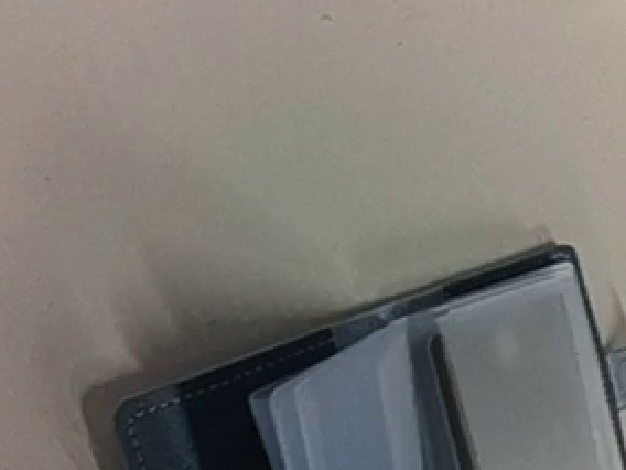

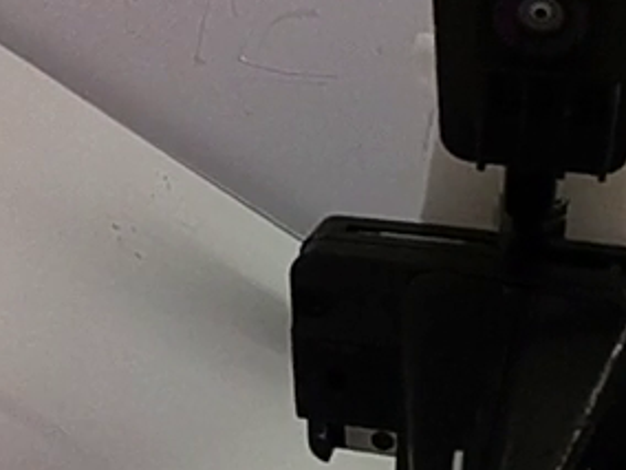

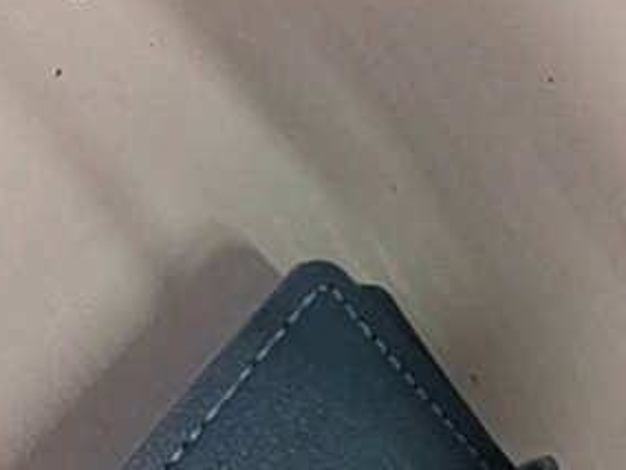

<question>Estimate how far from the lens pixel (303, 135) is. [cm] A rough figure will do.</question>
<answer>11 cm from the camera.</answer>
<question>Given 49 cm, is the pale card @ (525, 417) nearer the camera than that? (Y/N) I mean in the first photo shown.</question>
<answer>Y</answer>
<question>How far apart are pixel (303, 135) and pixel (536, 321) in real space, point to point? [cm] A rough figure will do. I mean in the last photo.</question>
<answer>That's roughly 5 cm.</answer>
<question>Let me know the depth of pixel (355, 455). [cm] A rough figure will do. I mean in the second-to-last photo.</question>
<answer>56 cm from the camera.</answer>
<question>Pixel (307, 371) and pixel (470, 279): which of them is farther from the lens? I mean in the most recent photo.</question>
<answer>The more distant is pixel (470, 279).</answer>
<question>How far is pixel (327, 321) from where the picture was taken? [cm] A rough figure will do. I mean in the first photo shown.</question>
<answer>Somewhere near 19 cm.</answer>
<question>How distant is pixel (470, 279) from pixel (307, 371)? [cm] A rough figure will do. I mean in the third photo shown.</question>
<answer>roughly 4 cm</answer>
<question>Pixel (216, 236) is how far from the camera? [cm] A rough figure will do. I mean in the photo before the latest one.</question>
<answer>Maybe 68 cm.</answer>
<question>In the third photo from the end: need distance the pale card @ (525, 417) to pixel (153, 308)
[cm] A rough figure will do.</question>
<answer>The distance is about 11 cm.</answer>
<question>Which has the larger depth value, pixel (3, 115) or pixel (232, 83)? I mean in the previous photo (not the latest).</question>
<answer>Looks like pixel (232, 83).</answer>
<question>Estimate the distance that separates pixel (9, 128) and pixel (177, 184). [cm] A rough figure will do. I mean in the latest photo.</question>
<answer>Just about 2 cm.</answer>
